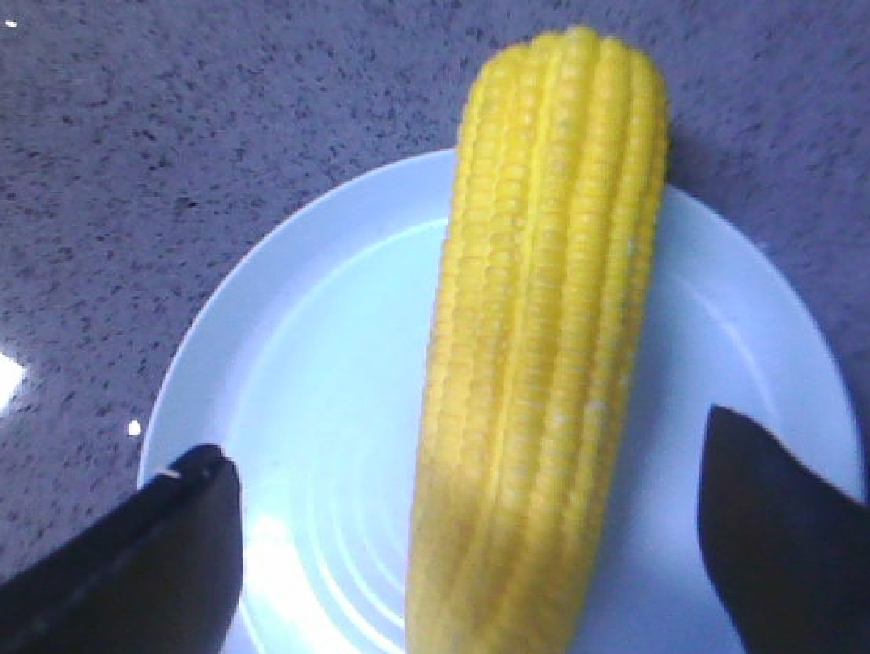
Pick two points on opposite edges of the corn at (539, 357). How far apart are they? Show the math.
Real size ≈ 4.6 cm
Edge pixels: (431, 342), (630, 371)
Size in the image = √((630 − 431)² + (371 − 342)²) = 201 px
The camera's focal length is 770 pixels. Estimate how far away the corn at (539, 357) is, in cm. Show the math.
Distance = focal length × real size / size in the image = 770 × 4.6 / 201 = 17.6 cm
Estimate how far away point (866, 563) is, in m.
0.08
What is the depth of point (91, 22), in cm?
29.9
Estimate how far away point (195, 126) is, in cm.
27.3
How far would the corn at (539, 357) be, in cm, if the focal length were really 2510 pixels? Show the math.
Distance = focal length × real size / size in the image = 2510 × 4.6 / 201 = 57.4 cm
